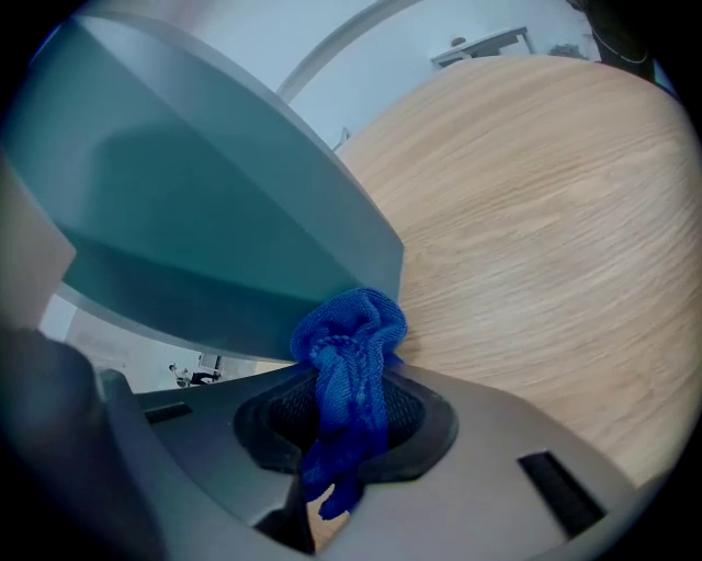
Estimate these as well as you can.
The image puts the spot at (315, 339) at a depth of 10 cm.
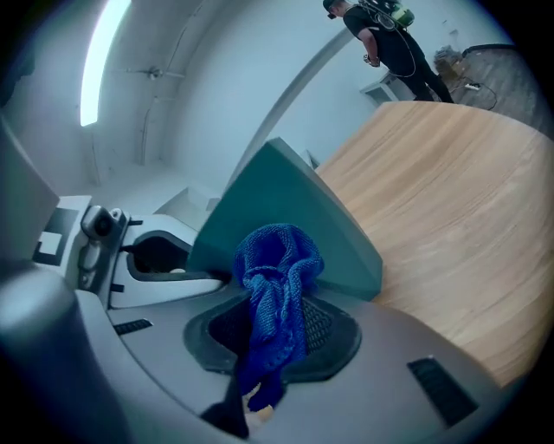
The image puts the spot at (318, 163) at a depth of 201 cm.
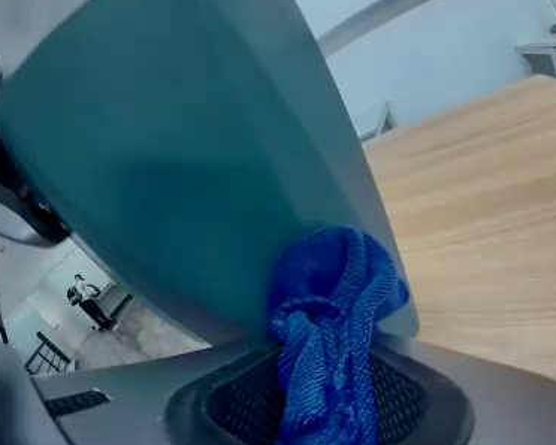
The image puts the blue cloth located at (331, 348) at a depth of 8 cm.
